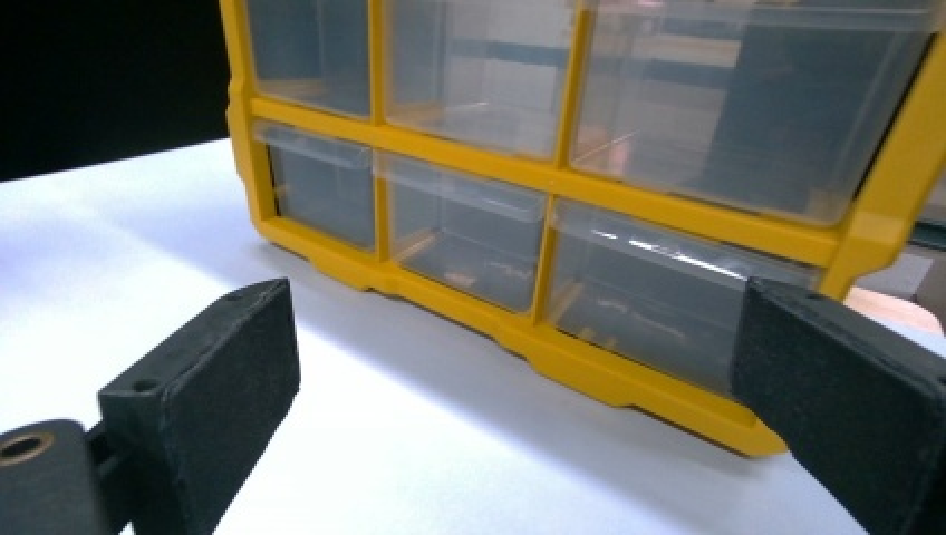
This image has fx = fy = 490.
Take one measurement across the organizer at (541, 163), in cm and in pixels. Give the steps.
Real size ~ 39.4 cm
Edge pixels: (257, 227), (911, 227)
Size in the image = 911 - 257 = 654 px
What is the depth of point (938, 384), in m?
0.060
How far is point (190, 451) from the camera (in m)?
0.064
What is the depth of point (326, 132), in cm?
31.7
